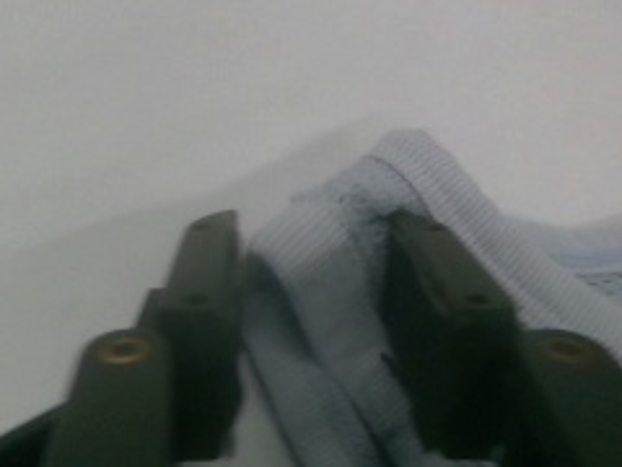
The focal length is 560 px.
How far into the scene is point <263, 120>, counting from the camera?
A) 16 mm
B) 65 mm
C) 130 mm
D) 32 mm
C
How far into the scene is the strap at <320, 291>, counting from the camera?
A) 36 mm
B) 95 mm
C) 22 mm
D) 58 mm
B
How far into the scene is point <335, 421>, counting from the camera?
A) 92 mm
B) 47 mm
A
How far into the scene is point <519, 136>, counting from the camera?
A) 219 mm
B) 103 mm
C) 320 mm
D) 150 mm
D
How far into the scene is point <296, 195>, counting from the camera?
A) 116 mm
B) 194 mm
A
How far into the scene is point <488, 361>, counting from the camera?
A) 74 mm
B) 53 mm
A
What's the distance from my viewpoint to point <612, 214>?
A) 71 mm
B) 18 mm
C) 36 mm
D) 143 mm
D
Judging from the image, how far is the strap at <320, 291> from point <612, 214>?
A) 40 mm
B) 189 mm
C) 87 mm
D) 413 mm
C
